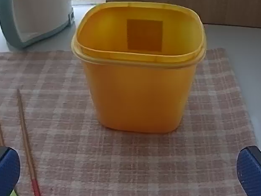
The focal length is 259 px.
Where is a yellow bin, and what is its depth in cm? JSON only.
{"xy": [140, 73], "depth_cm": 26.2}
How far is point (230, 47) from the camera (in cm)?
49.6
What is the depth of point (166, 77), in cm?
26.3
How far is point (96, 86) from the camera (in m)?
0.293
